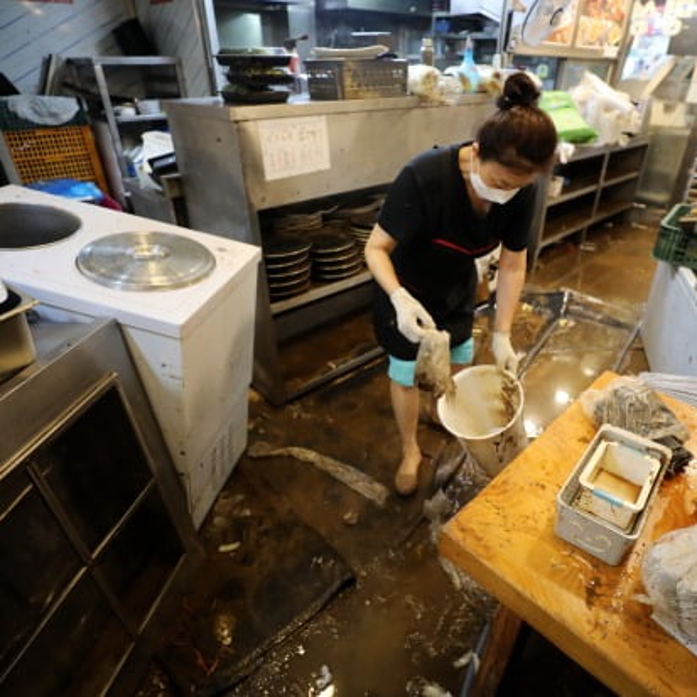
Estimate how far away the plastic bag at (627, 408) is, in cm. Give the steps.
Endpoints: (580, 398), (686, 428)
Actual size ≈ 25.5 cm
Size in pixels = sqrt((686 - 580)^2 + (428 - 398)^2) = 110 px
Focal length ≈ 460 px
Distance from the camera = focal length * actual size / size in pixels = 460 * 25.5 / 110 = 106.6 cm
